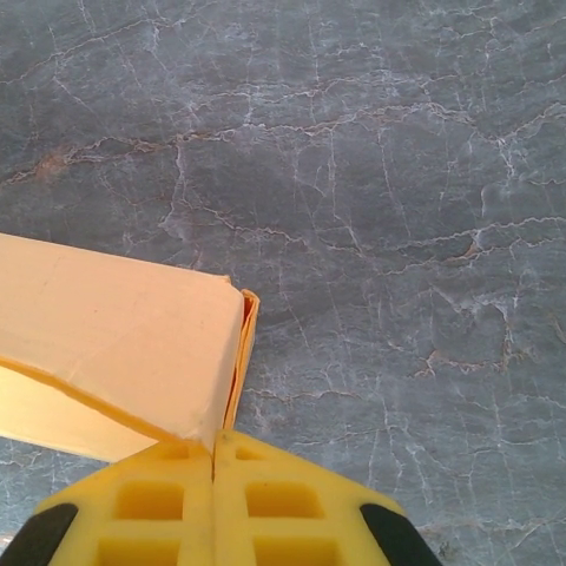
Question: Break down the path from the hand to the paper box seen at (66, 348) into its three gripper-frame parts. [mm]
Answer: 33 left, 16 up, 14 forward

